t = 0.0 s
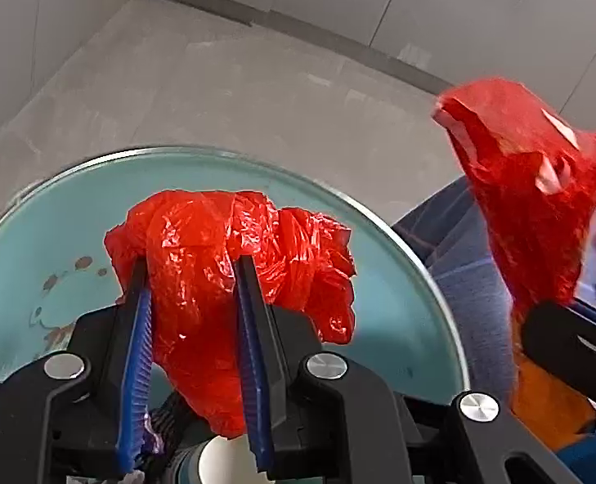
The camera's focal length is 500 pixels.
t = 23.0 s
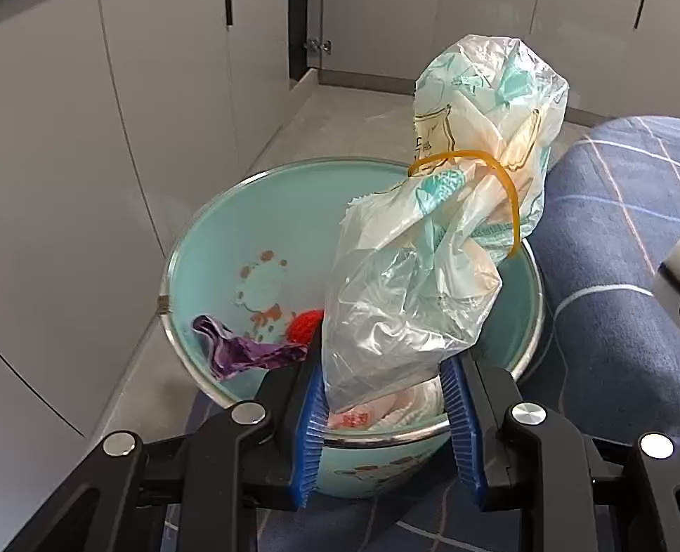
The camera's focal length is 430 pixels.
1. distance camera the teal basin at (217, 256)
approx. 299 mm
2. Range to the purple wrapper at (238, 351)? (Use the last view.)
approx. 267 mm
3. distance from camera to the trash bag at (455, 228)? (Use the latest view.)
approx. 105 mm
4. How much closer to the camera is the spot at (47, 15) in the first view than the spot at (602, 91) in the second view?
586 mm
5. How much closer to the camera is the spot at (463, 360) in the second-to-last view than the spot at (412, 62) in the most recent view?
1362 mm
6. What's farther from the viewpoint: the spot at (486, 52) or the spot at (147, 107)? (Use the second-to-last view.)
the spot at (486, 52)
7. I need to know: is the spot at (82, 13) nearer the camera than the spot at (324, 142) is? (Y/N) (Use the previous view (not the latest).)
Y
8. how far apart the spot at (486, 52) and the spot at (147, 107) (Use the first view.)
approx. 1233 mm
